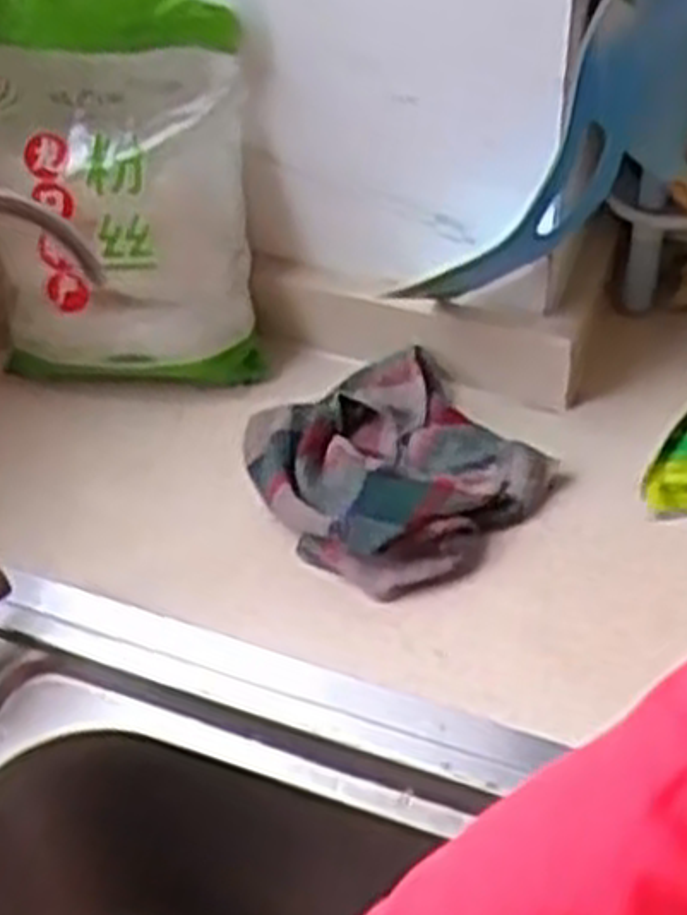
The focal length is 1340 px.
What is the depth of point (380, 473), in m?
0.675
